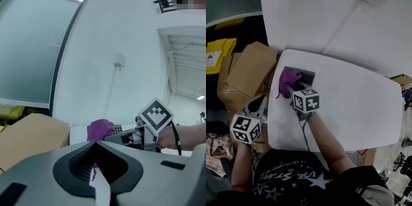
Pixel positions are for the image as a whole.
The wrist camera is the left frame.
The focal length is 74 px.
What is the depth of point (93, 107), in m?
0.480
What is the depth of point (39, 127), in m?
0.238
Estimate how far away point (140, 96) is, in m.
0.766
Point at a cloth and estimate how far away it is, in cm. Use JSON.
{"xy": [100, 129], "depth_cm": 22.4}
